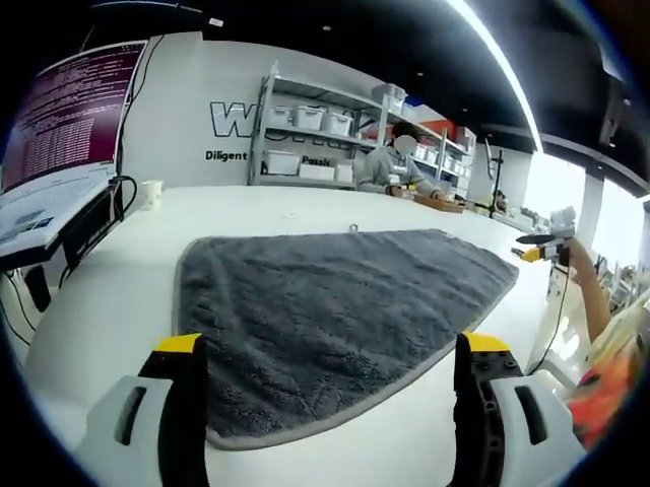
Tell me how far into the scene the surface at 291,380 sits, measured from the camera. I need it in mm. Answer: Roughly 132 millimeters.
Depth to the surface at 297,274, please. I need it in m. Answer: Its depth is about 0.280 meters.
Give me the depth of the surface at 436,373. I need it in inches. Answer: That's 5.9 inches.
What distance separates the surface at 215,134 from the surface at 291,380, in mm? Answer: Best guess: 2766 millimeters.
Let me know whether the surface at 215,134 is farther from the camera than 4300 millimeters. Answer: No.
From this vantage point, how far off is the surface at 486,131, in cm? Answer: I'd say 382.5 centimeters.
